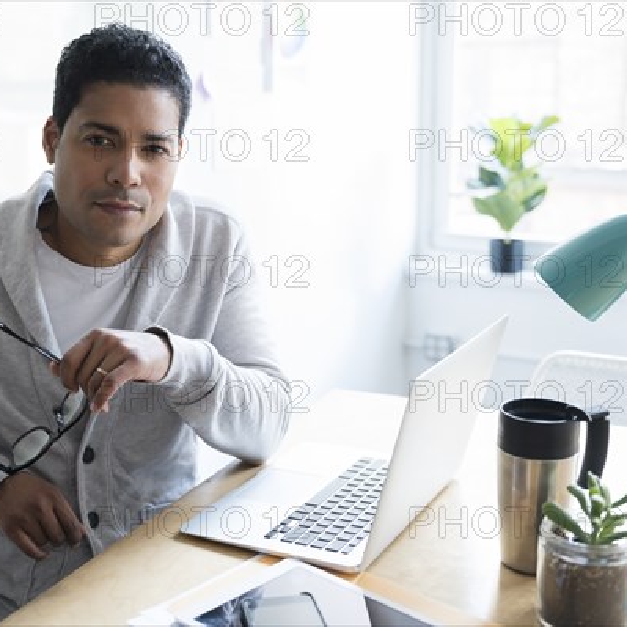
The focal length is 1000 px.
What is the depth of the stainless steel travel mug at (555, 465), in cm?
111.9
